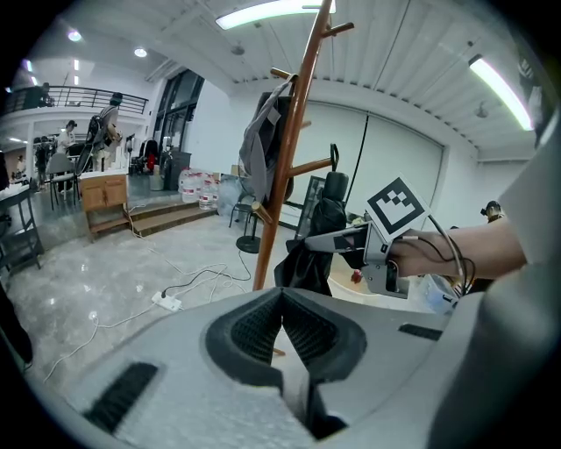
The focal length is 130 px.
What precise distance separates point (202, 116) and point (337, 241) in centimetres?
429.8

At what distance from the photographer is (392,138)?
177.8 centimetres

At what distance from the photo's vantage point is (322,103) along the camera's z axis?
198.0 centimetres

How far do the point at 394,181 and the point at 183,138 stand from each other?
5.341m

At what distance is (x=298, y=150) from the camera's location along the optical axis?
243.0 cm

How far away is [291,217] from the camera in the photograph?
2615 millimetres

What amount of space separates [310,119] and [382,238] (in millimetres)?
2940

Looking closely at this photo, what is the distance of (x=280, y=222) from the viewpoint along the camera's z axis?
2694mm

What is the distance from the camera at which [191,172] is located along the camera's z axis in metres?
2.191

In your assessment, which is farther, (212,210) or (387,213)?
(212,210)

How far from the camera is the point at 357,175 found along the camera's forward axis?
220.1 centimetres

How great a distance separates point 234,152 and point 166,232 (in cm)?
209.9

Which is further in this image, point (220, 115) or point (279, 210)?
point (220, 115)

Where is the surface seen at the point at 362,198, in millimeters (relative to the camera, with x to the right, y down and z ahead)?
(1569, -478, 2277)

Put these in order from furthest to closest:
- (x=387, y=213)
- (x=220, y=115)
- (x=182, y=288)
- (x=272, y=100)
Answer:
(x=220, y=115), (x=182, y=288), (x=272, y=100), (x=387, y=213)

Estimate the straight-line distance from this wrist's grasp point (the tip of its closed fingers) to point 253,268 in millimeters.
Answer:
1306

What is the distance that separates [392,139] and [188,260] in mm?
3647

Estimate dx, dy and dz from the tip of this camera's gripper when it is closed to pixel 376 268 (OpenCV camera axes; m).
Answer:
(0.127, 0.010, 0.047)

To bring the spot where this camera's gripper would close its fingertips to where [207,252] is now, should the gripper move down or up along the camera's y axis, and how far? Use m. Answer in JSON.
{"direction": "down", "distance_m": 0.271}

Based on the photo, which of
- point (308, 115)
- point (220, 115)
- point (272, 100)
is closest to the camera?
point (272, 100)

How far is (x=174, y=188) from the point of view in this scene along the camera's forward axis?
2393 millimetres

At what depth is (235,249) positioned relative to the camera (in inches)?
61.20

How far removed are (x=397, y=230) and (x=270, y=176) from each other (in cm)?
24.0

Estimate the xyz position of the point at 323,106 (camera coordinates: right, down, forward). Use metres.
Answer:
(0.832, -2.297, 2.023)

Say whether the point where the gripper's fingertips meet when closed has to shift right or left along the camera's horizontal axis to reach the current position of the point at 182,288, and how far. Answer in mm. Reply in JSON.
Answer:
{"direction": "left", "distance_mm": 783}

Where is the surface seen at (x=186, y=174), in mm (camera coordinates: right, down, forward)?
(-1751, -904, 2074)
